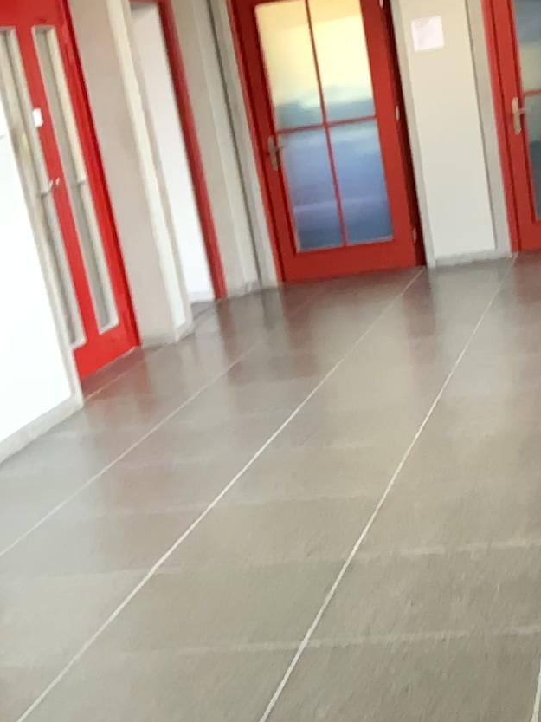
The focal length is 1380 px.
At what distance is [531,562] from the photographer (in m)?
4.14

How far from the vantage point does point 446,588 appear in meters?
4.04

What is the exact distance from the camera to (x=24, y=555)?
5.04 meters

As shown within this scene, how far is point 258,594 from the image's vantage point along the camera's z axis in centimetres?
424

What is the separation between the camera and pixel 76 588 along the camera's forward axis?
461 centimetres
